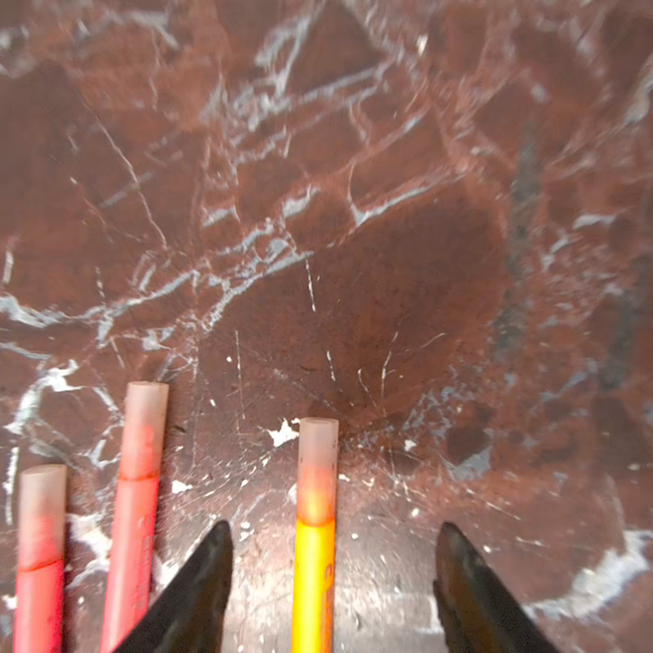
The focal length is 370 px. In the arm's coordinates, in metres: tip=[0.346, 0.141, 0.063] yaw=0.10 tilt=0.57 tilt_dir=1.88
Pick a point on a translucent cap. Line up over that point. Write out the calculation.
Translucent cap: at (145, 395)
Where the gripper would land: (342, 479)
Gap right in the image ≈ -0.078 m
Gap up in the image ≈ 0.030 m
Image right, in the arm's axes = (cos(yaw), sin(yaw)) = (cos(0.10), sin(0.10)) = (0.995, 0.100)
Image up, in the arm's axes = (-sin(yaw), cos(yaw)) = (-0.100, 0.995)
Move = gap right * image right + gap up * image up = -0.078 * (0.995, 0.100) + 0.030 * (-0.100, 0.995) = (-0.081, 0.022) m
Goal = tip + move = (0.346, 0.141) + (-0.081, 0.022) = (0.265, 0.163) m
Distance to move = sqrt((-0.081)^2 + 0.022^2) = 0.084 m
Lined up before the move (within 0.02 m)? 0.084 >= 0.02, so no
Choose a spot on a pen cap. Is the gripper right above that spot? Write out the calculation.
Pen cap: at (44, 481)
Where the gripper would land: (342, 479)
Gap right in the image ≈ -0.123 m
Gap up in the image ≈ -0.004 m
Image right, in the arm's axes = (cos(yaw), sin(yaw)) = (cos(0.10), sin(0.10)) = (0.995, 0.100)
Image up, in the arm's axes = (-sin(yaw), cos(yaw)) = (-0.100, 0.995)
Move = gap right * image right + gap up * image up = -0.123 * (0.995, 0.100) + (-0.004) * (-0.100, 0.995) = (-0.122, -0.016) m
Goal = tip + move = (0.346, 0.141) + (-0.122, -0.016) = (0.224, 0.125) m
Distance to move = sqrt((-0.122)^2 + (-0.016)^2) = 0.123 m
Lined up (within 0.02 m)? 0.123 >= 0.02, so no
